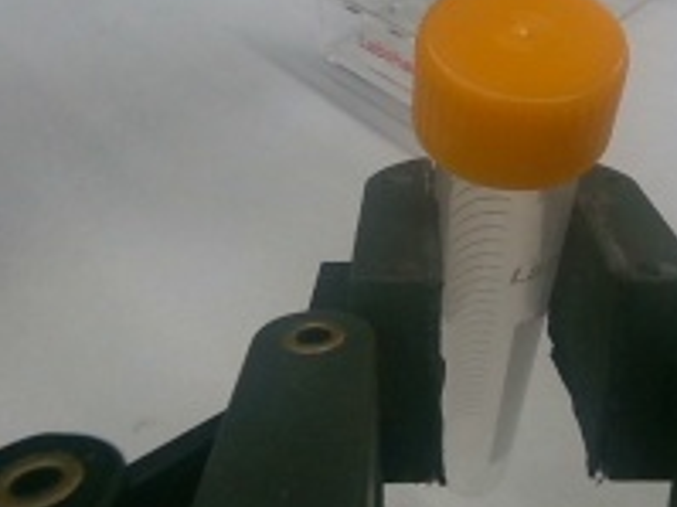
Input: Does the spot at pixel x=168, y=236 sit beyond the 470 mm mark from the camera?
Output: no
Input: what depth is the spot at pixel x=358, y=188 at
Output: 261 mm, roughly.
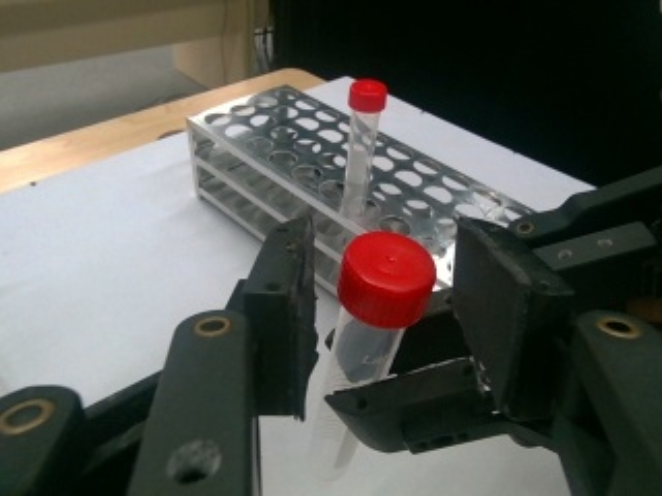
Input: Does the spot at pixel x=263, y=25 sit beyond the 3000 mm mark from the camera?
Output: no
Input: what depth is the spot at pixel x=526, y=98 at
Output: 990 mm, roughly.
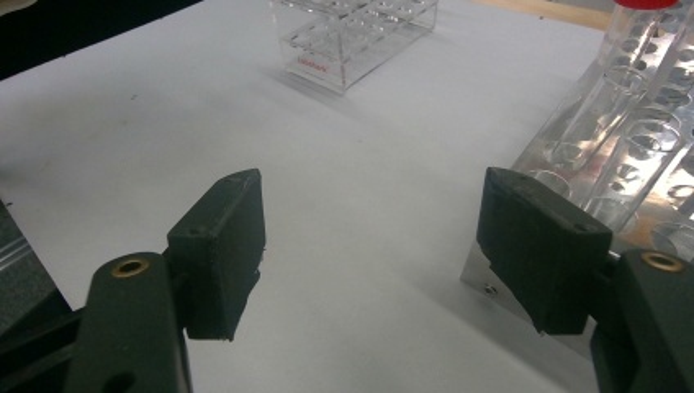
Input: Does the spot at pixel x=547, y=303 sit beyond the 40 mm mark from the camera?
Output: yes
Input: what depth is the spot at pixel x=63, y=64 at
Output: 400 mm, roughly.
